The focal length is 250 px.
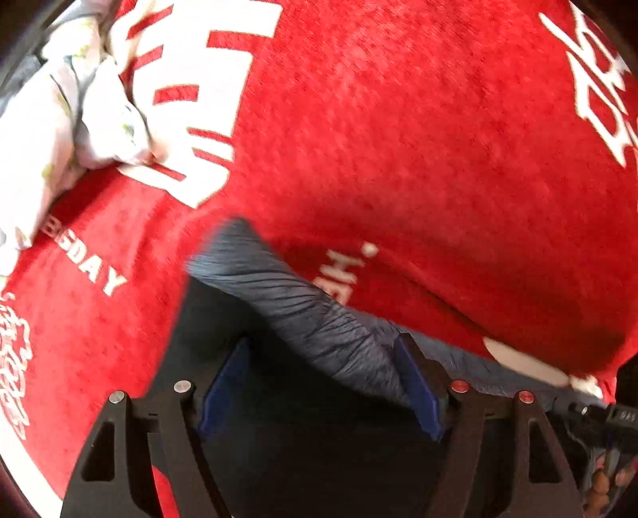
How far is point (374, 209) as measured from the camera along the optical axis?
0.593 feet

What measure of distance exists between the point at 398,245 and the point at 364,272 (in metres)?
0.041

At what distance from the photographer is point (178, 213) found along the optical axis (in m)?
0.234

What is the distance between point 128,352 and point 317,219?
210mm

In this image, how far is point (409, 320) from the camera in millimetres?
210

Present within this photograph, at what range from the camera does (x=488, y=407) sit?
6.0cm

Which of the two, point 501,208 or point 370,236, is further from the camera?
point 370,236

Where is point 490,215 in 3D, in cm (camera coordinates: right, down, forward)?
(12.1, -3.9, 13.8)

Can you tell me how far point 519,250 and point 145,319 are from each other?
0.318 metres

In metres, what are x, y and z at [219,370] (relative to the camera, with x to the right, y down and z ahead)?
(-0.037, 0.038, 0.084)

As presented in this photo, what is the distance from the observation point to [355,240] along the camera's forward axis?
0.216m

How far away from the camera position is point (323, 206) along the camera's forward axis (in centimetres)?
19.8

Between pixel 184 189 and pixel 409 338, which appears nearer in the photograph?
pixel 409 338

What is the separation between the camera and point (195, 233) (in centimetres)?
22.8

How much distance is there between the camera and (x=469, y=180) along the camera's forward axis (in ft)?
0.427

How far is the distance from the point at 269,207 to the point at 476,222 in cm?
17.5

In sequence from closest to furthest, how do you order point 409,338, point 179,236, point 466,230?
point 409,338, point 466,230, point 179,236
